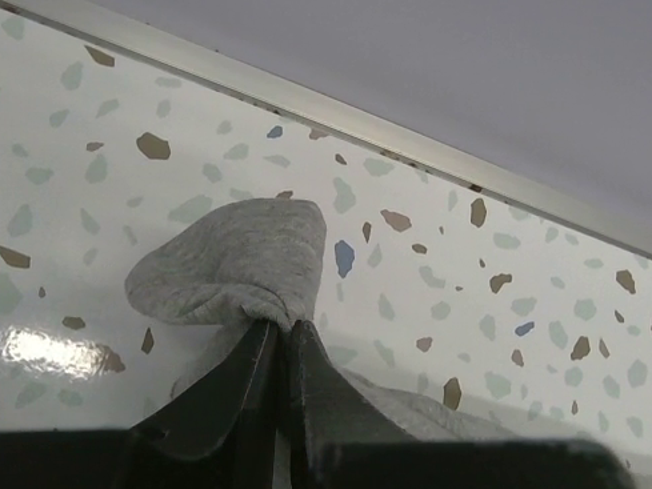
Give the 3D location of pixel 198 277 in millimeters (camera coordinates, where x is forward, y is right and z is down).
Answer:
(191, -47, 12)

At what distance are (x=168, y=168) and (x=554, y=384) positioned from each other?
271 mm

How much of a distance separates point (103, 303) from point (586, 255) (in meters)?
0.316

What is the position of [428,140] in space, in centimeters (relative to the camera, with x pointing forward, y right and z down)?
(35.2, 6.9, -7.0)

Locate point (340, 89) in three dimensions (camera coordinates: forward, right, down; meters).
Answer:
(0.329, 0.009, -0.098)

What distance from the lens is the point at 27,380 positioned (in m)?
0.235

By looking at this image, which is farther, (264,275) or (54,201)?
(54,201)

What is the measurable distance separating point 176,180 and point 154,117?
38mm

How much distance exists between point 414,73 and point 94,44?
182 mm

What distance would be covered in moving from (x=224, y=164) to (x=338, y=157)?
0.230 feet

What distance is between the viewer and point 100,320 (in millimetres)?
252

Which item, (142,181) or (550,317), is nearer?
(142,181)

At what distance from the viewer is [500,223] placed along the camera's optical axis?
349 millimetres

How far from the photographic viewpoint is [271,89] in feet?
1.045

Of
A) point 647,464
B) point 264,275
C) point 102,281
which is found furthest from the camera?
point 647,464

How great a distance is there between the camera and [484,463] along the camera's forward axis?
3.3 centimetres

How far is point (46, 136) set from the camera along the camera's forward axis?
0.264 meters

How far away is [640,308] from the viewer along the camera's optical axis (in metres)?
0.374

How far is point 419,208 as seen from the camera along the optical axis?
0.330 meters

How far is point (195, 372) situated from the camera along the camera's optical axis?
251 mm

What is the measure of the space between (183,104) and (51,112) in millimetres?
69

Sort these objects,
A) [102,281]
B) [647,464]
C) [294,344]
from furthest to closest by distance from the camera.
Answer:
[647,464], [102,281], [294,344]

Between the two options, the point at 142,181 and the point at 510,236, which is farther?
the point at 510,236
